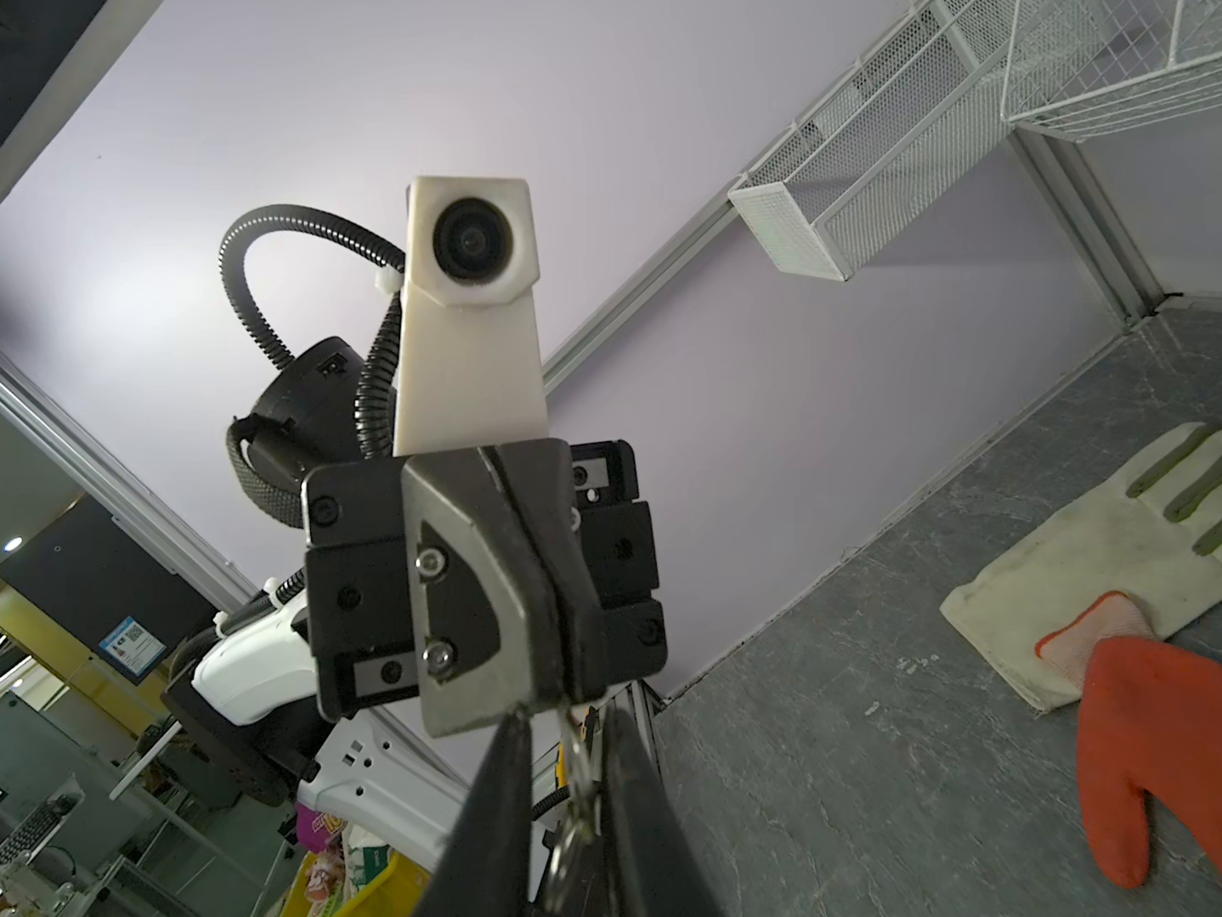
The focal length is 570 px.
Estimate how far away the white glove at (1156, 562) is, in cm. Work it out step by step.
Actual span: about 12.3 cm
Endpoints: (1100, 485), (1195, 616)
Span in pixels = sqrt((1195 - 1100)^2 + (616 - 485)^2) = 162 px
Depth = focal length * actual span / span in pixels = 570 * 12.3 / 162 = 43.3 cm
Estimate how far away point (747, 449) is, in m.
0.687
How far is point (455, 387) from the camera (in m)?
0.162
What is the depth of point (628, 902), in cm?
6.1
